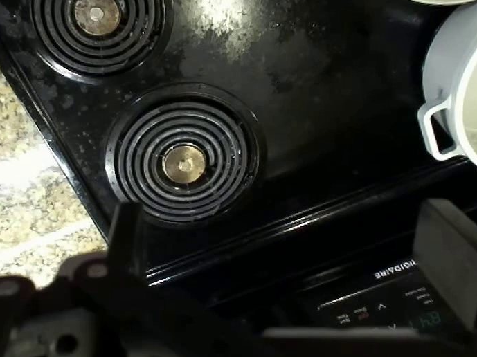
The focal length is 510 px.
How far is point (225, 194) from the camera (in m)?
0.765
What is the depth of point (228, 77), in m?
0.687
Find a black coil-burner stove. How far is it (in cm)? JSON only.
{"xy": [209, 51], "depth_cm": 66.8}
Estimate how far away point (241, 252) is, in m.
0.805
